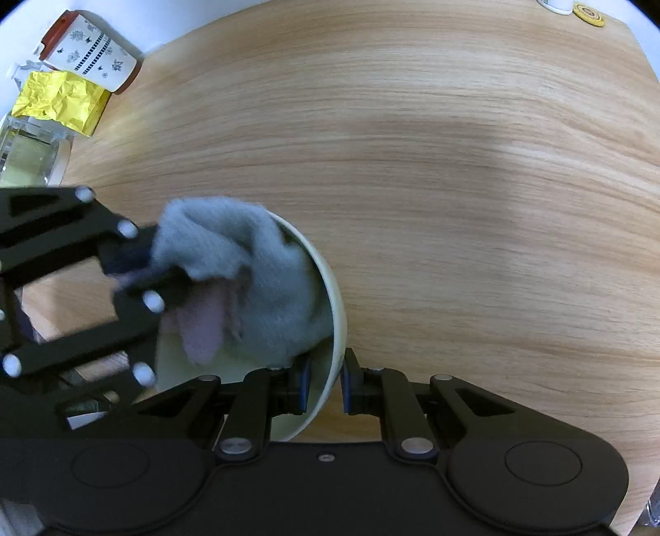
Tell me the distance from the viewpoint to the surface at (525, 217). I need it in cm. Answer in JSON.
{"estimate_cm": 15.0}
Tell me the distance from the viewpoint to the surface at (453, 333). I need it in cm. Answer in JSON.
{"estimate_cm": 16.2}
Tell me the distance from the viewpoint to the surface at (182, 220). I need it in cm. Answer in JSON.
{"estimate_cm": 11.3}
Tell me the distance from the viewpoint to the surface at (322, 132). I need it in cm. Answer in JSON.
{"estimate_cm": 20.0}
